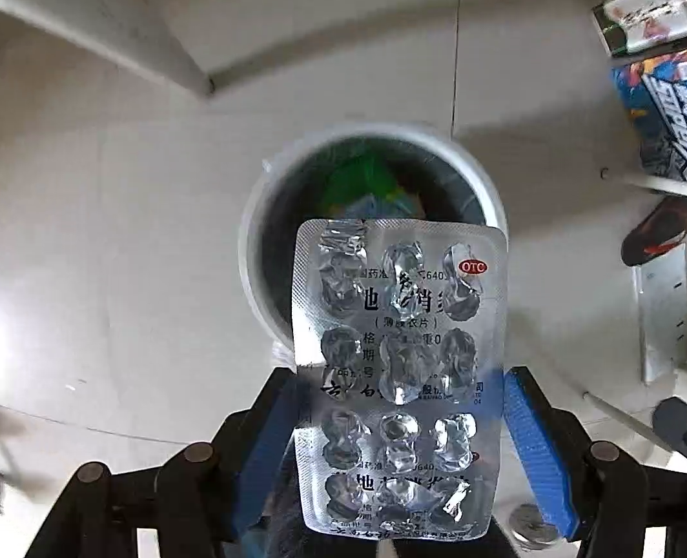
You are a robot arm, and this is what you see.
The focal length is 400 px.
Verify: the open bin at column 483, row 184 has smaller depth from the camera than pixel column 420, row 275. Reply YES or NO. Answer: NO
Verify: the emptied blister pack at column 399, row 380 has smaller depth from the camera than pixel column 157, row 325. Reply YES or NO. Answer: YES
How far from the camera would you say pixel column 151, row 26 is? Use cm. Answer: 29.5 cm
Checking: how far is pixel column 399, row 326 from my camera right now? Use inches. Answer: 4.0 in
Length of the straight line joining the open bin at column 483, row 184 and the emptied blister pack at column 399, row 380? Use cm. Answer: 29.8 cm
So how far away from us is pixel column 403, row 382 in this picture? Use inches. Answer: 4.0 in
